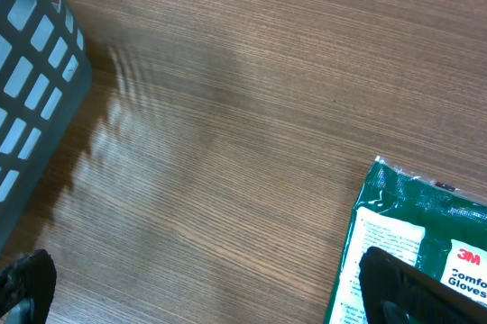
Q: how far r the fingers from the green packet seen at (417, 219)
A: That's about 8.7 in.
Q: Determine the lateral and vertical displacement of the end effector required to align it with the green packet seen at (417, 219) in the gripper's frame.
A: Go 6.7 in to the right and 2.8 in down.
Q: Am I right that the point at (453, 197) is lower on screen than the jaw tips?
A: No.
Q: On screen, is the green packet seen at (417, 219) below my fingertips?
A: No.
